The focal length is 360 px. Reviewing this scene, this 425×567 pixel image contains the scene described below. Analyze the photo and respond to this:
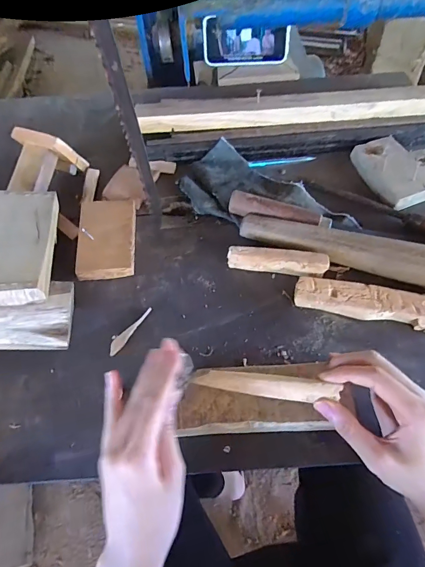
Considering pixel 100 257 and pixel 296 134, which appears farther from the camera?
pixel 296 134

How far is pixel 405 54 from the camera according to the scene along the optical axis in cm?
105.7

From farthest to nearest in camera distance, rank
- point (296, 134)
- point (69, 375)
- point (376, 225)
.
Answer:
point (296, 134) > point (376, 225) > point (69, 375)

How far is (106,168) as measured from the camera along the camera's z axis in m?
0.55

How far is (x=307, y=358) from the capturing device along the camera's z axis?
38.1cm

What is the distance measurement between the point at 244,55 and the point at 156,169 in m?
0.33

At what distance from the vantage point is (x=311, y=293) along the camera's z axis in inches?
15.80

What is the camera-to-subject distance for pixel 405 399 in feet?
0.91

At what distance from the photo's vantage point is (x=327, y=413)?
0.977 ft

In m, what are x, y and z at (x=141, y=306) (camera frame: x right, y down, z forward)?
(-0.083, 0.027, 0.424)

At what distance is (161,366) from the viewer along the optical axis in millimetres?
296

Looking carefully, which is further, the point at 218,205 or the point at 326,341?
the point at 218,205

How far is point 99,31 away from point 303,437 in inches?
15.51

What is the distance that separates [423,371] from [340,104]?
40.2 centimetres

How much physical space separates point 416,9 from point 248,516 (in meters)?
1.05

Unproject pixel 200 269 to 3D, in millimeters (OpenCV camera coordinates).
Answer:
(-15, -17, 447)

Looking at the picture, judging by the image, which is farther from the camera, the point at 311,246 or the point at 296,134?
the point at 296,134

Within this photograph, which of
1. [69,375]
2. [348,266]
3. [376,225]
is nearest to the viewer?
[69,375]

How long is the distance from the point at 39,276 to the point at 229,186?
0.27 meters

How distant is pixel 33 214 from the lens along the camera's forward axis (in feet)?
1.40

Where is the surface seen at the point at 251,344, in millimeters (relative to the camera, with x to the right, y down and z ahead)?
(43, 66, 393)

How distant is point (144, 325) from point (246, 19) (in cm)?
31.1

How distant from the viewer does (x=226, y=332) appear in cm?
40.2
